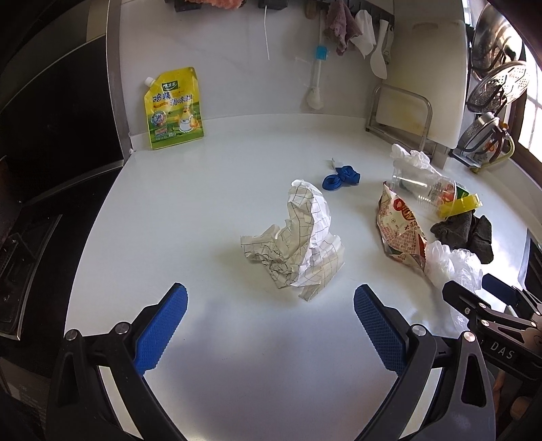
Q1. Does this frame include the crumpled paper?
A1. Yes

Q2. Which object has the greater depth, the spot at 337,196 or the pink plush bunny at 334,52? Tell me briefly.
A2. I don't see the pink plush bunny anywhere in the frame.

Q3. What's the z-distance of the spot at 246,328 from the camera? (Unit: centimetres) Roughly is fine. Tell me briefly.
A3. The depth is 14 centimeters.

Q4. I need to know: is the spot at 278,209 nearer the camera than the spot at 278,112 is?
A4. Yes

